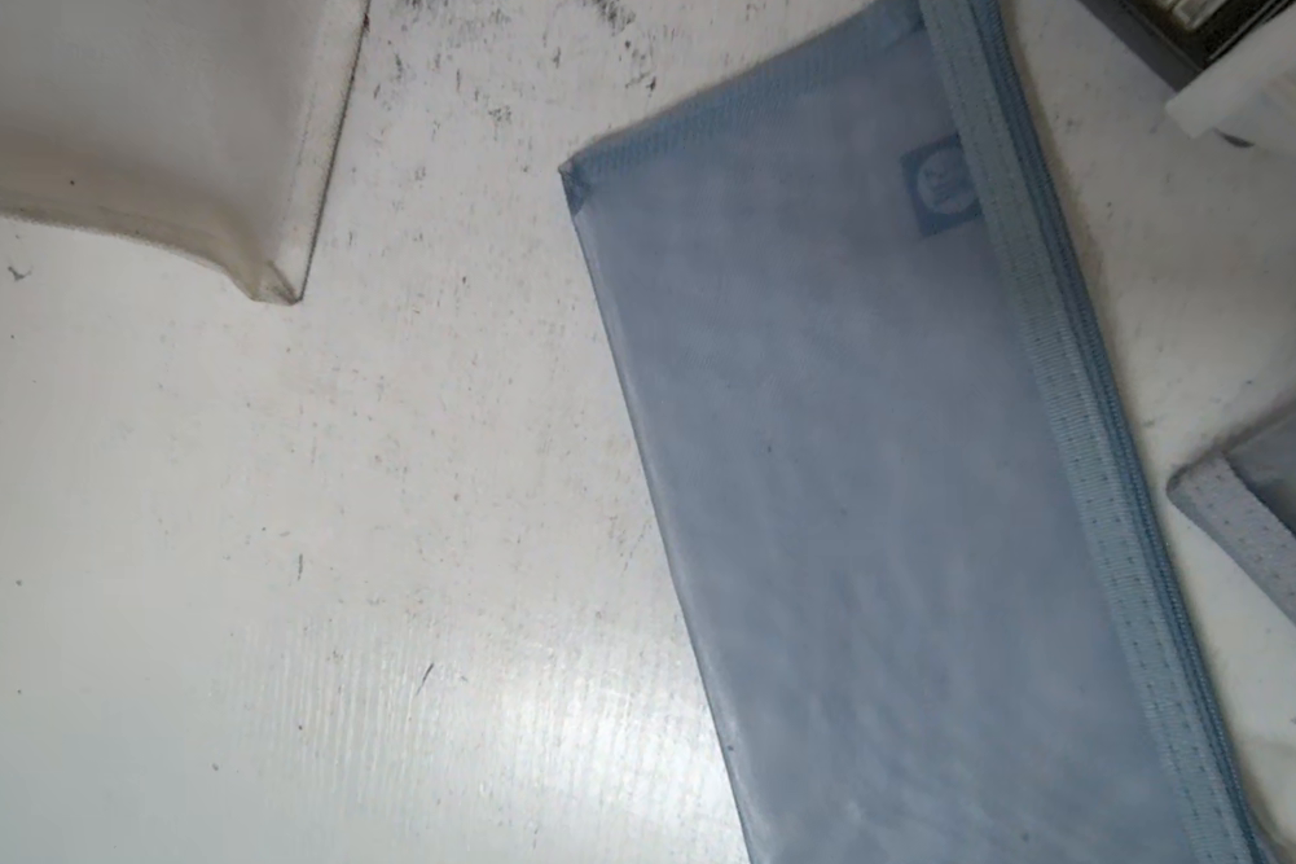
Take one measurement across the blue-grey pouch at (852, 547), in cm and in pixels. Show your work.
Actual size ≈ 11.8 cm
Edge pixels: (682, 605), (1135, 452)
Size in the image = sqrt((1135 - 682)^2 + (605 - 452)^2) = 478 px
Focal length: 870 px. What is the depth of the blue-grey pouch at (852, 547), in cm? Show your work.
Depth = focal length * actual size / size in the image = 870 * 11.8 / 478 = 21.5 cm
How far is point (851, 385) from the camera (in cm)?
22.6
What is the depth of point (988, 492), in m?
0.21
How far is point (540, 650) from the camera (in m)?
0.27
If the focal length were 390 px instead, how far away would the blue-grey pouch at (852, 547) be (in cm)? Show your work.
Depth = focal length * actual size / size in the image = 390 * 11.8 / 478 = 9.6 cm
